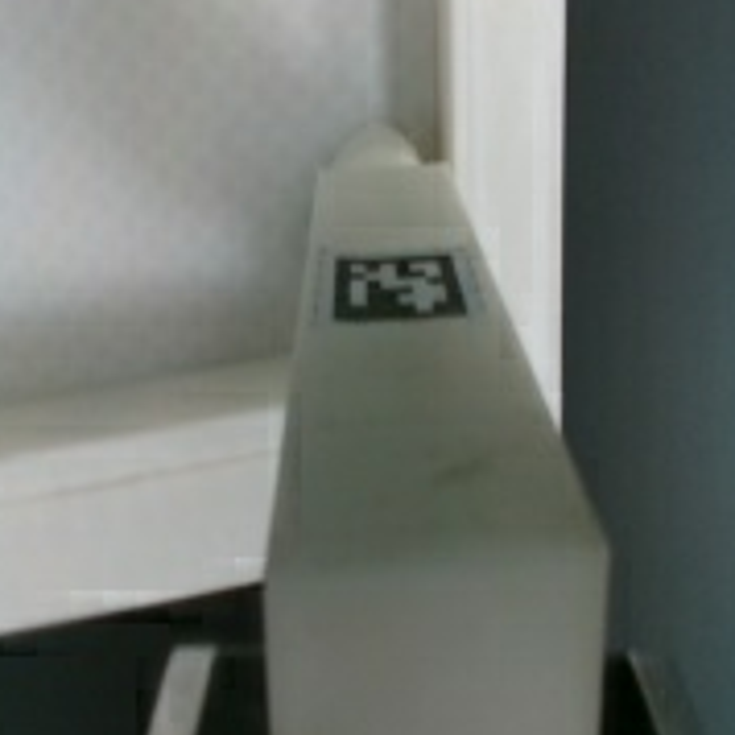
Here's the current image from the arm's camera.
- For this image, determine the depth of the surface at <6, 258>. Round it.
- 19 cm.
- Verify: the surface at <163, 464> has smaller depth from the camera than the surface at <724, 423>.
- Yes.
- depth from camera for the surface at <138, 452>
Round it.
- 18 cm.
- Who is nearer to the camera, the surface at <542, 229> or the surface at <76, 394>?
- The surface at <542, 229>.
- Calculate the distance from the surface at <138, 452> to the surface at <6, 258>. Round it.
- 6 cm.
